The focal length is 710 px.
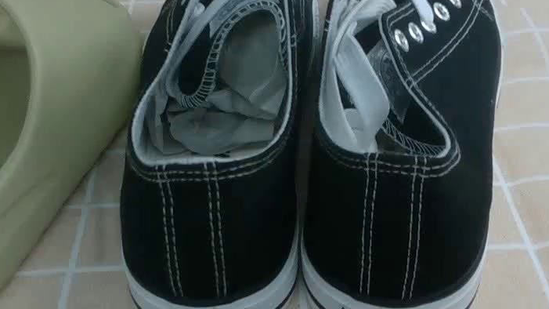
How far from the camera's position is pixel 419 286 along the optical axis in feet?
0.77

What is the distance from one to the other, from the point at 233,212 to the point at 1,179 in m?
0.12

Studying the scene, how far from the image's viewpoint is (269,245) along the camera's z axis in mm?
241

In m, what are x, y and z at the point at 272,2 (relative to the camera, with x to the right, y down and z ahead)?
(-0.001, -0.052, 0.248)

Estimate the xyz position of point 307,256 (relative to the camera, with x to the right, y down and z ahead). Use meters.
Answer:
(0.012, 0.037, 0.258)

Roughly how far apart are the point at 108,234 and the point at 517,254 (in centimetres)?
17.8

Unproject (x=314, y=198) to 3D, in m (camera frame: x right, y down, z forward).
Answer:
(0.014, 0.015, 0.241)

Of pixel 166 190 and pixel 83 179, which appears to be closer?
pixel 166 190

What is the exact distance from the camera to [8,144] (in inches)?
13.68

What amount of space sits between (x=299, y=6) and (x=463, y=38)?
0.200 feet

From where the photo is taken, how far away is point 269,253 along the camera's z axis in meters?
0.24

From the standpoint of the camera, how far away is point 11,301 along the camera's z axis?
0.29 meters

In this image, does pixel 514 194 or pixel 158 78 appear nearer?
pixel 158 78

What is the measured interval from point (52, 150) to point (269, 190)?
5.07 inches

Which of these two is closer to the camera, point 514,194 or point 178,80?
point 178,80

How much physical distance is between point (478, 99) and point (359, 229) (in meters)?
0.06

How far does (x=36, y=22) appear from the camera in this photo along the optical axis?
0.32 metres

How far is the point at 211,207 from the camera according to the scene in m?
0.22

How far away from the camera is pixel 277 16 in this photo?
0.25m

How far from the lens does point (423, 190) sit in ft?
0.70
